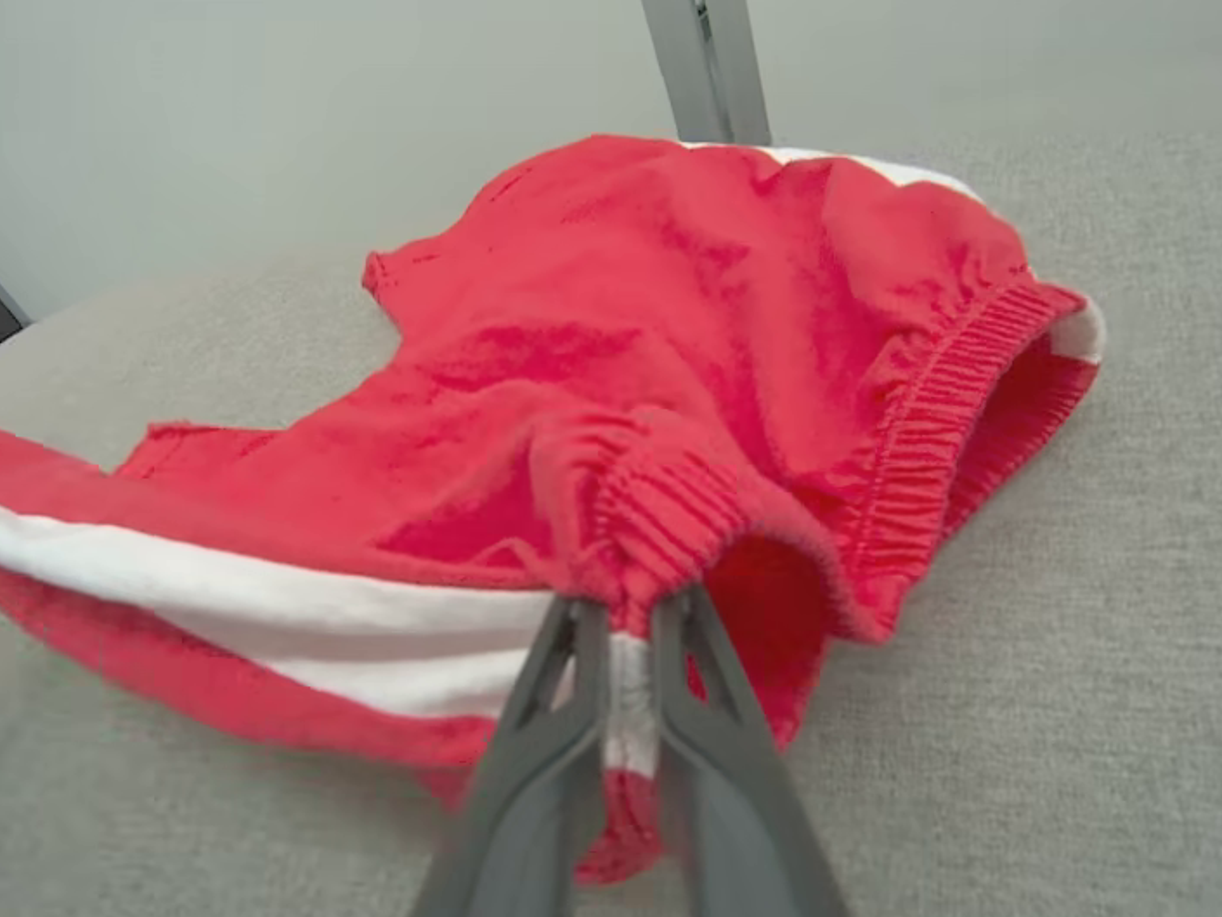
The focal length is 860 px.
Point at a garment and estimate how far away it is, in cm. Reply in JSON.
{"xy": [741, 363], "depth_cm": 24.7}
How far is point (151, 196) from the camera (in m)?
0.96
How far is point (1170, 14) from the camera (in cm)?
55.9
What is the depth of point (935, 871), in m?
0.16
